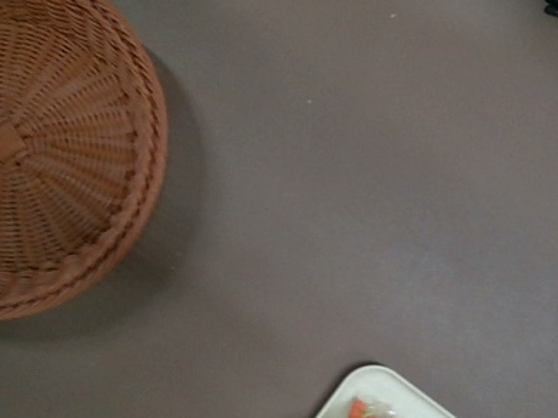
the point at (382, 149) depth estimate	50.8 centimeters
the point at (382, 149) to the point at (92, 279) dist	27.2 centimeters
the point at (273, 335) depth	50.2 centimeters
